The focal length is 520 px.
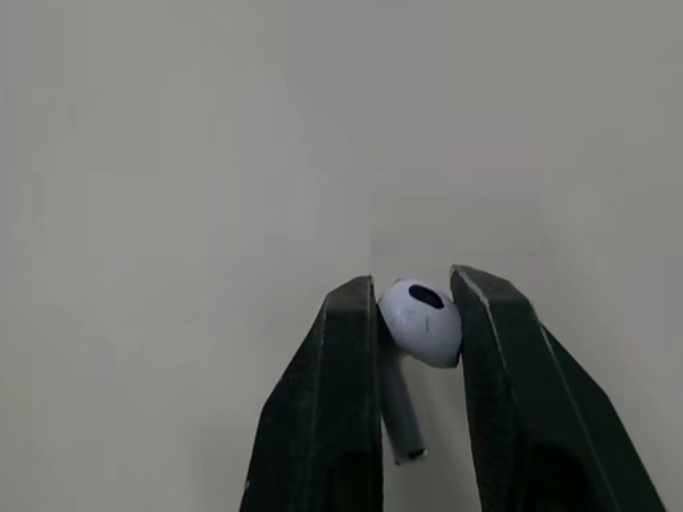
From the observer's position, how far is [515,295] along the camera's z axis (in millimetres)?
78

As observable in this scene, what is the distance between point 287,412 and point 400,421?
0.028 meters

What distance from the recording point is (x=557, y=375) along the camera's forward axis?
65mm

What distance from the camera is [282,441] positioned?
64 millimetres

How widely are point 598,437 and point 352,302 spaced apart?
0.123ft

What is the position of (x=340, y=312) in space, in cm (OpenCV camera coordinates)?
(0.0, 0.8, 7.7)

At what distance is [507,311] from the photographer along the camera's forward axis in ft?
0.243

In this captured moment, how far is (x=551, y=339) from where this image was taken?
0.071m

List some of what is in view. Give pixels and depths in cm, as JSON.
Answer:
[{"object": "white earbud", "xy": [418, 326], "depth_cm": 8.6}]

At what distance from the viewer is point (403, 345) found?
0.087m

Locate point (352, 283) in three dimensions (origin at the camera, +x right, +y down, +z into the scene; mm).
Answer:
(2, 5, 86)

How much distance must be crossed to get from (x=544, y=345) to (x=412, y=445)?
32 millimetres

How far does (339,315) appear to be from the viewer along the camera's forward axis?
77 mm

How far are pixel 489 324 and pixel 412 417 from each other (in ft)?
0.087

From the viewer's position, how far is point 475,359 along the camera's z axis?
0.078 meters
